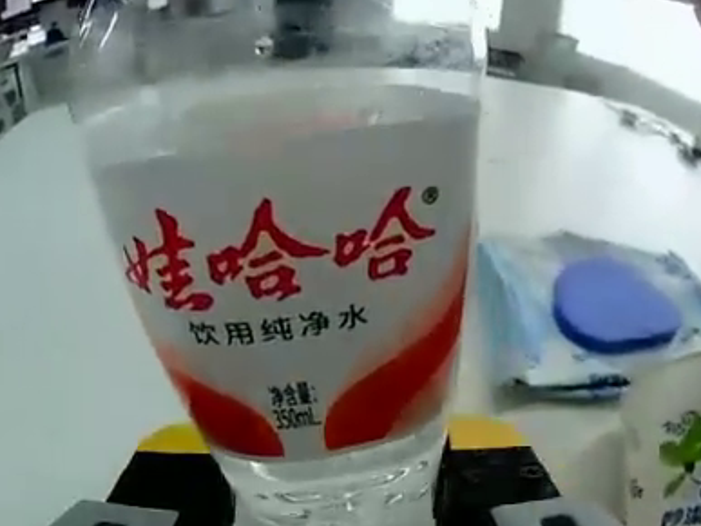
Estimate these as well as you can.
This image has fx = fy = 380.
How far away from the viewer does the spot at (575, 231) sit?
~28.9 cm

closer one? the spot at (504, 367) / the spot at (67, 202)
the spot at (504, 367)

Which sits closer to the camera, the spot at (116, 477) or the spot at (555, 378), in this frame?
the spot at (116, 477)

What's the camera depth reading for the spot at (37, 361)?
~14.6 cm

